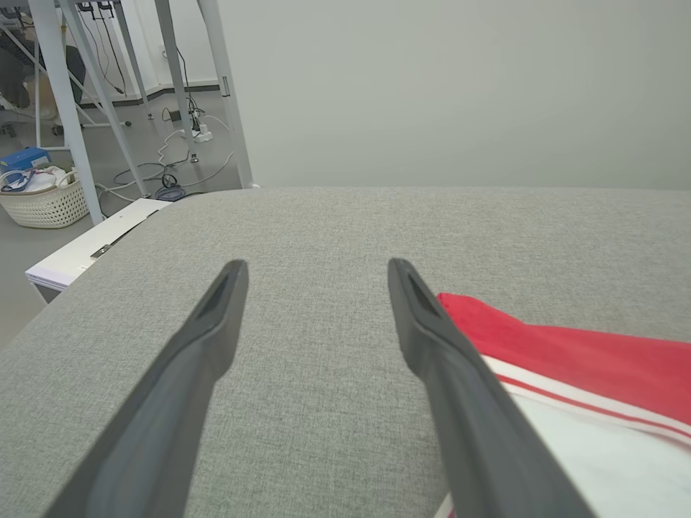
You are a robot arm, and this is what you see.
Along the viewing direction, how far away is the plain pale partition wall near x=490, y=87? (in mm) 573mm
what is distance of the spot at pixel x=305, y=351 to the camera
(in mm) 236mm
Where along the depth axis is the spot at pixel x=444, y=134, counting from the camera? (in mm) 628mm
Compare the depth of the spot at pixel x=134, y=334 and the spot at pixel x=485, y=29. Which is farther? The spot at pixel x=485, y=29
Check whether the distance from the camera to the spot at pixel x=27, y=373 is below 98mm. No
